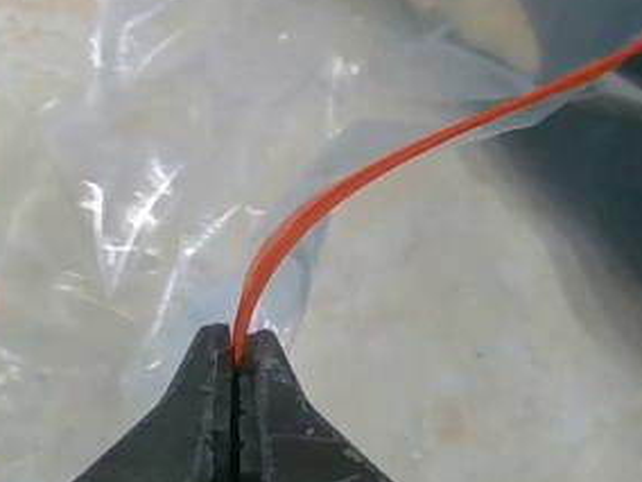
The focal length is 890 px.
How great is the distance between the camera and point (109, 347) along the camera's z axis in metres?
0.353

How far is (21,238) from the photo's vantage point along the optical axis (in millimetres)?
364

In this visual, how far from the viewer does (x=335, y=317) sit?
0.398 m

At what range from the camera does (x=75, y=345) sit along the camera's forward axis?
349 mm

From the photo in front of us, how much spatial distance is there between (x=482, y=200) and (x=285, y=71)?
12.1 cm

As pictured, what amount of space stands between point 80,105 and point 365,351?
0.175 m

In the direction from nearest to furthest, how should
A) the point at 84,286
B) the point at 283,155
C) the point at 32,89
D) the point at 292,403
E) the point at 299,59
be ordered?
the point at 292,403
the point at 84,286
the point at 32,89
the point at 283,155
the point at 299,59

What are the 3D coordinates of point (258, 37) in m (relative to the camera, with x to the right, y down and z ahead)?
(-0.033, -0.107, 0.464)

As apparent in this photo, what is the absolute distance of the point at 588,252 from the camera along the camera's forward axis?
0.470 metres

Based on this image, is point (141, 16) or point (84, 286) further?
point (141, 16)

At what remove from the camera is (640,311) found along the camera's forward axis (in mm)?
460

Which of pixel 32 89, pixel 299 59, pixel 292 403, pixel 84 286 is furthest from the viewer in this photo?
pixel 299 59

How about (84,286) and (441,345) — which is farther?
(441,345)

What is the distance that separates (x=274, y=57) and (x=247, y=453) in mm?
384

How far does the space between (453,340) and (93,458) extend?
0.173m

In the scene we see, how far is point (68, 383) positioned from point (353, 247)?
0.149 m

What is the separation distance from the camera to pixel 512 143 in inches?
18.91

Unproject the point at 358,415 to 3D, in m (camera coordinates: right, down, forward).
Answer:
(0.015, 0.074, 0.377)

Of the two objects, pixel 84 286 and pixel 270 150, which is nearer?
pixel 84 286

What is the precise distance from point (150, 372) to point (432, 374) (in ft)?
0.418

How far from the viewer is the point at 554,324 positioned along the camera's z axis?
438mm

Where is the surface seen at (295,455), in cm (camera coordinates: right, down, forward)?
(-0.3, 2.2, 9.2)

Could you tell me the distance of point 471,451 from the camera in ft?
1.269
